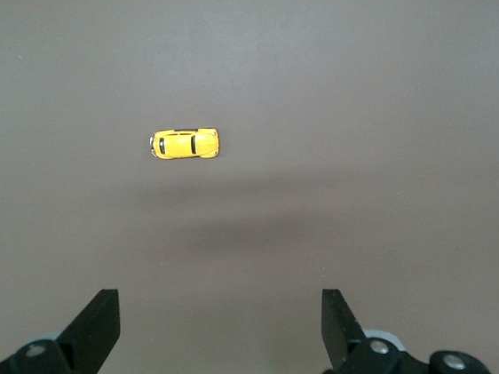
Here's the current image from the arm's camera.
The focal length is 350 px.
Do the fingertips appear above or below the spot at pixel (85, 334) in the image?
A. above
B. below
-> A
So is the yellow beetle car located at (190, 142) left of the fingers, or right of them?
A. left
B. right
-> A
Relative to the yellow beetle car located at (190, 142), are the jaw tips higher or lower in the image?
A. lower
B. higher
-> A
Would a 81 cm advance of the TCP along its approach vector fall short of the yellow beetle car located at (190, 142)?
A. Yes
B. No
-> B
